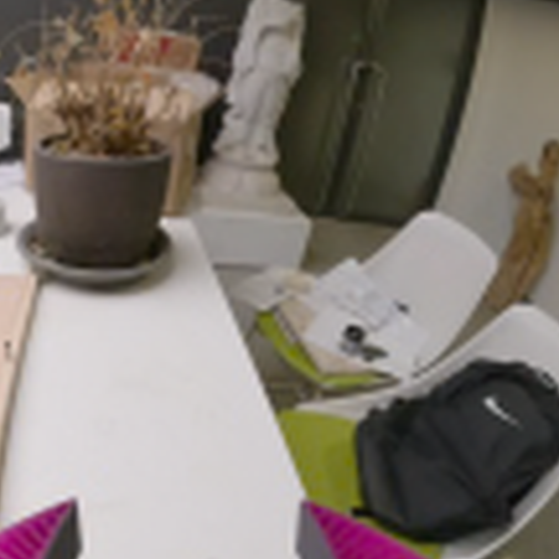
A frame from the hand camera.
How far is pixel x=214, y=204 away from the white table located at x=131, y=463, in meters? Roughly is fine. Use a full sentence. In the real scene, pixel x=214, y=204 and the white table located at x=131, y=463 are separated by 2.1 metres, point to point.
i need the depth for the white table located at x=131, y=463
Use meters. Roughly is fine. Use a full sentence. The distance between the lens and the white table located at x=131, y=463 is 0.4 metres.
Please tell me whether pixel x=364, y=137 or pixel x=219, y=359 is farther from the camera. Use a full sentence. From the camera's viewpoint, the farther of pixel x=364, y=137 and pixel x=219, y=359 is pixel x=364, y=137.
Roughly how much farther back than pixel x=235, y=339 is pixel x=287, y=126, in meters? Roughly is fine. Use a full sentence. The extra depth of pixel x=287, y=126 over pixel x=235, y=339 is 2.5 metres.
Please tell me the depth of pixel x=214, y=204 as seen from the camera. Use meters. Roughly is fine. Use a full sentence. Pixel x=214, y=204 lies at roughly 2.4 metres from the camera.
